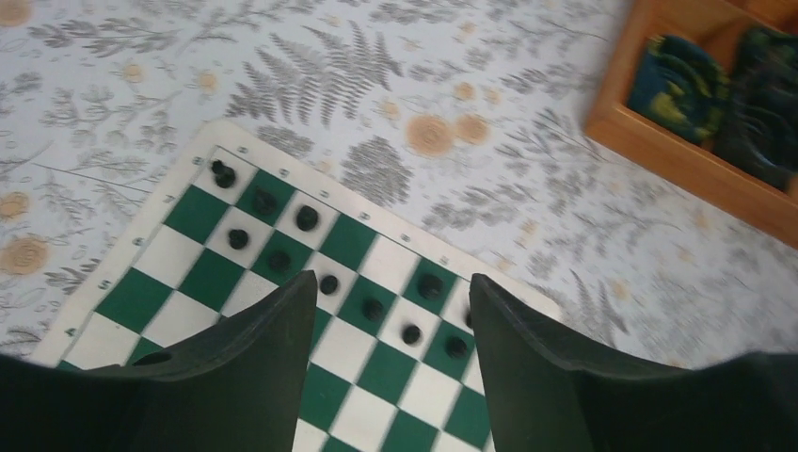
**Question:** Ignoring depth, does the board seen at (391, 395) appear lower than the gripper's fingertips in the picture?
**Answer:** Yes.

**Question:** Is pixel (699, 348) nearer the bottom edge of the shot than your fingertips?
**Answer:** Yes.

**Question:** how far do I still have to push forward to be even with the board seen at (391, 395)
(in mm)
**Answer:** I'd say 17 millimeters.

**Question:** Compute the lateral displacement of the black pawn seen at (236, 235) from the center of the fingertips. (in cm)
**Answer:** That's 12 centimeters to the left.

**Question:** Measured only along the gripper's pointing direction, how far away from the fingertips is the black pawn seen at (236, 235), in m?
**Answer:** 0.11 meters in the pointing direction.

